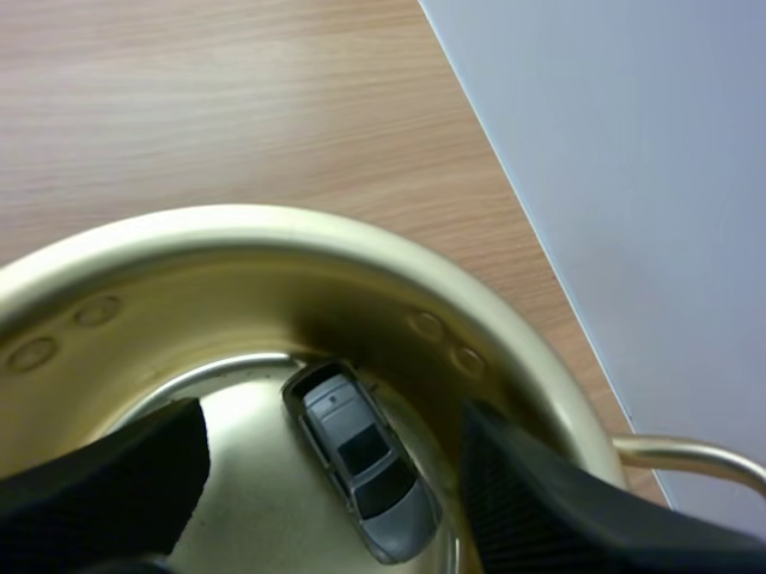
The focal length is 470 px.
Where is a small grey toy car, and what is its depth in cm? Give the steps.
Position in the image: (365, 459)
Endpoints: (331, 479), (398, 439)
Size in pixels = √((398 - 331)² + (479 - 439)²) = 78 px
Physical size ≈ 2.3 cm
Distance from the camera = focal length · physical size / size in pixels = 470 · 2.3 / 78 = 13.9 cm
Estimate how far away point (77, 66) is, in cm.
19.1
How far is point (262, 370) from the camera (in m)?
0.16
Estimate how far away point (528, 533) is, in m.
0.07
